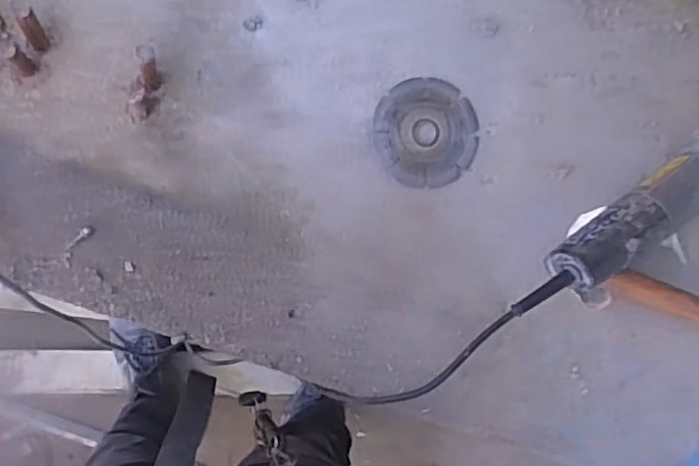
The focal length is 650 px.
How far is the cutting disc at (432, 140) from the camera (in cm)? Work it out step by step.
Edges: (430, 77), (430, 189)
Real span ≈ 10.9 cm
Span in pixels = 189 − 77 = 112 px
Distance = focal length × real span ÷ span in pixels = 650 × 10.9 ÷ 112 = 63.3 cm
